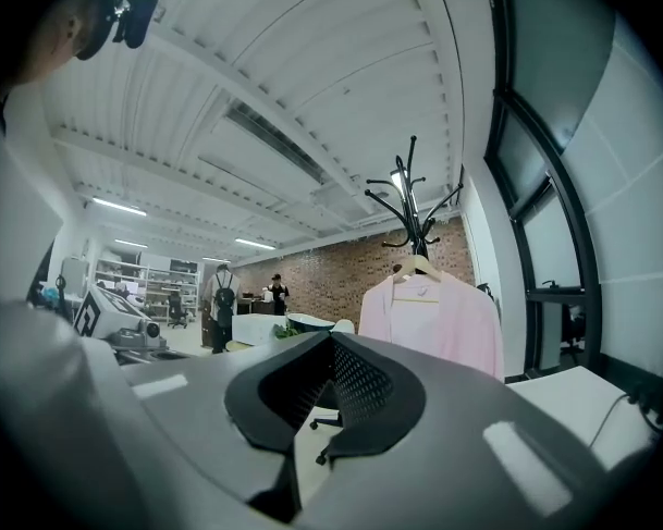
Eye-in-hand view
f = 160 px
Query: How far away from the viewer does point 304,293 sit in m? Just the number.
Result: 4.51
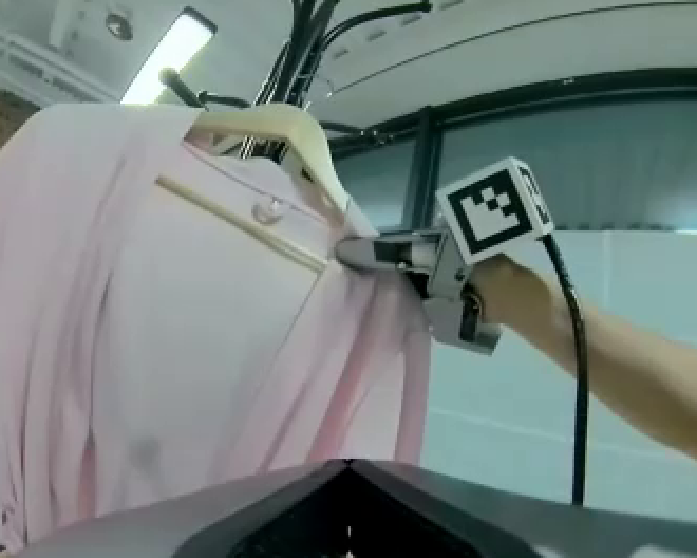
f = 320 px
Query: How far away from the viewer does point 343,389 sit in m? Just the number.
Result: 0.27
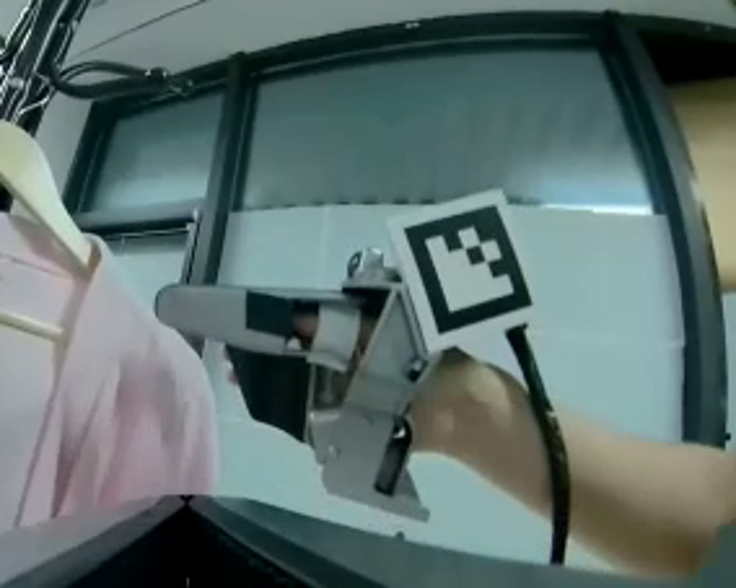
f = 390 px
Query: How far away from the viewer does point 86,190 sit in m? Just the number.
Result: 1.69
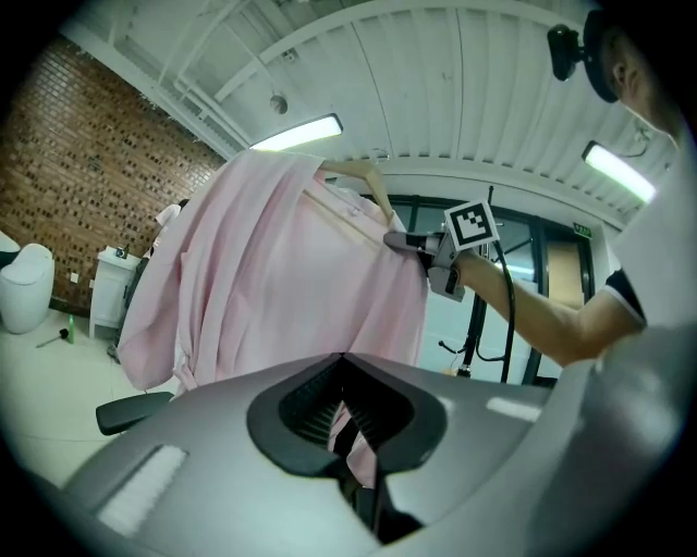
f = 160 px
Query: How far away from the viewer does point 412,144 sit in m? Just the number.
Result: 1.44
